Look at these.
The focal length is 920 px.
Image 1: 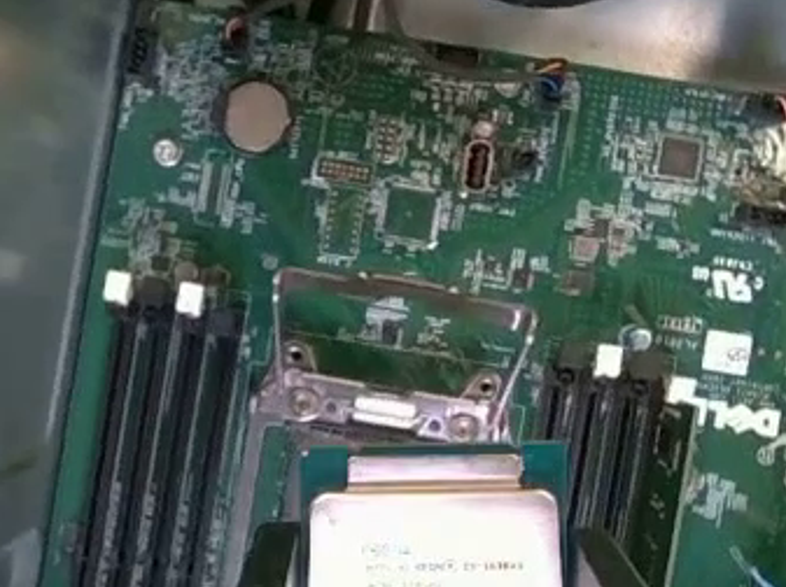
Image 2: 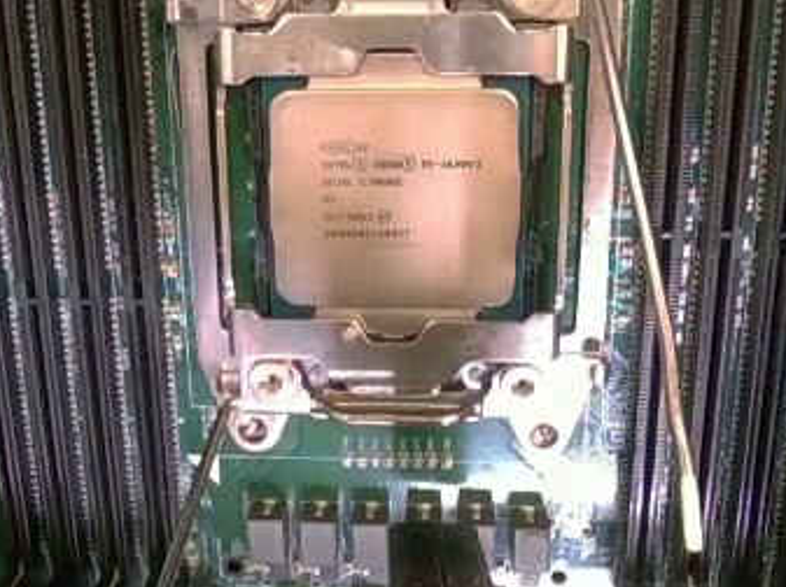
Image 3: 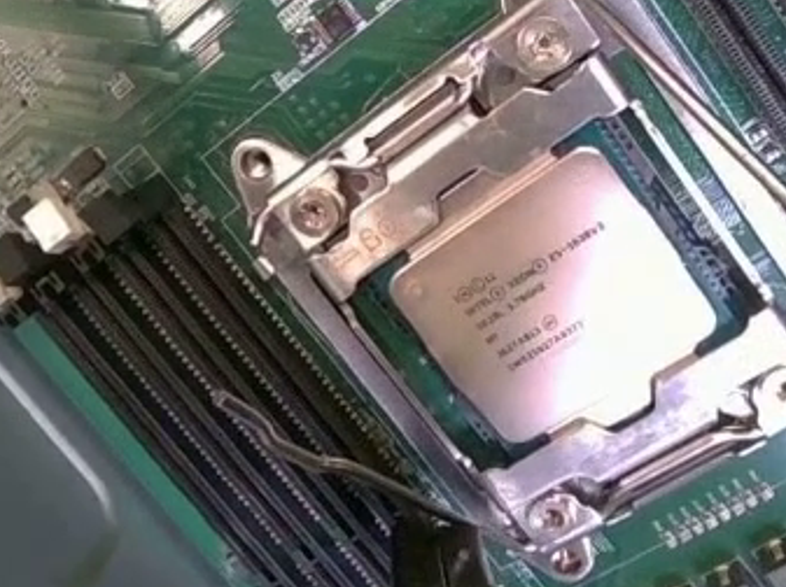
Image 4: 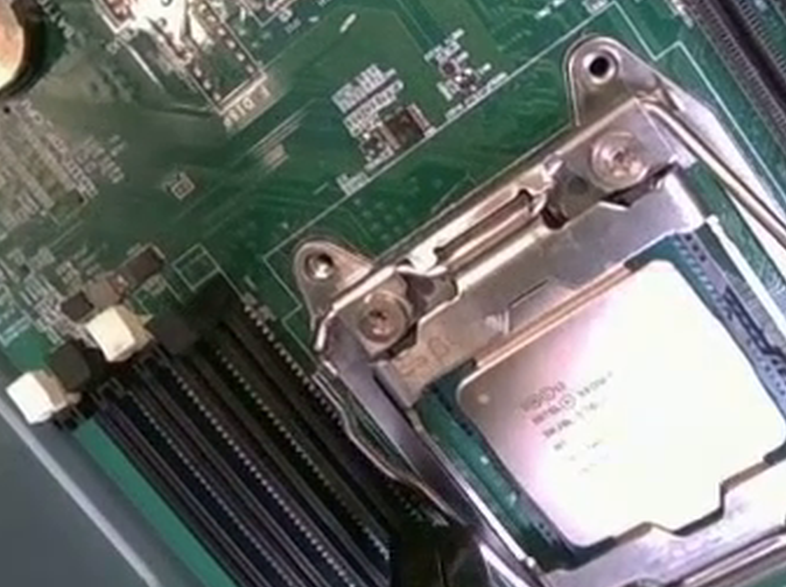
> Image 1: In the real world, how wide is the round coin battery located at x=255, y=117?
About 21 mm, judging by the image.
